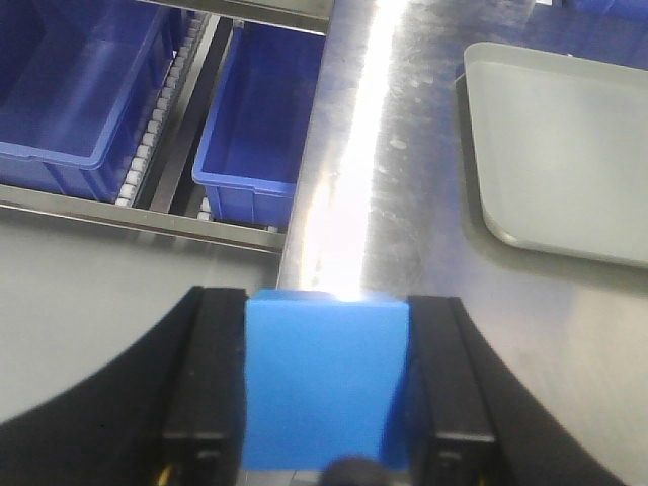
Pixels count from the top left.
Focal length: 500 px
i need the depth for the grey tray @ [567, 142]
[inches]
Somewhere near 16.2in.
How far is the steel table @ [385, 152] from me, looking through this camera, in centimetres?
I'd estimate 38.8cm.
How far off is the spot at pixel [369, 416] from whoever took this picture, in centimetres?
Looks like 10.6cm.
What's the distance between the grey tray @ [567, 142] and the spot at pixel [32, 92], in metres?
0.994m
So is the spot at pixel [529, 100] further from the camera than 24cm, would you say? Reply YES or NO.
YES
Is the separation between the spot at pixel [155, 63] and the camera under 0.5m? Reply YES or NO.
NO
